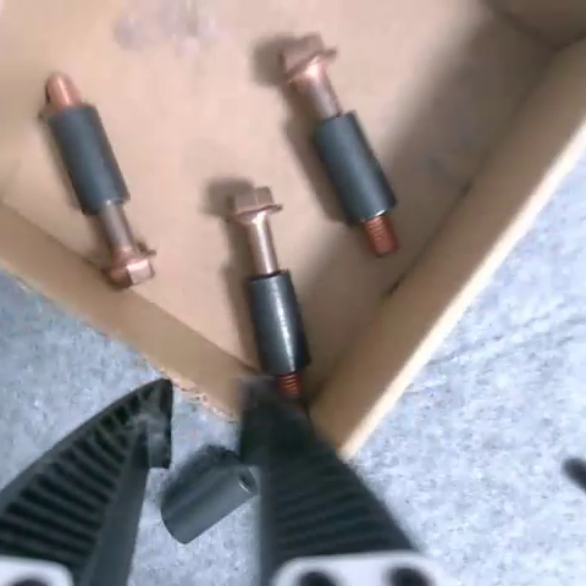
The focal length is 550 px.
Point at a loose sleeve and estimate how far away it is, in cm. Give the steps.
Location: (205, 495)
Opposite edges: (185, 462), (224, 517)
Apparent size = sqrt((224 - 185)^2 + (517 - 462)^2) = 67 px
Real size ≈ 2.5 cm
Distance = focal length * real size / apparent size = 550 * 2.5 / 67 = 20.5 cm
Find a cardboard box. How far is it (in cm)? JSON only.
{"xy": [103, 299], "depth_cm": 17.8}
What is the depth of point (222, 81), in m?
0.191
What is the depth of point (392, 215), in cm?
19.3
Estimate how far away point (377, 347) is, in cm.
17.8
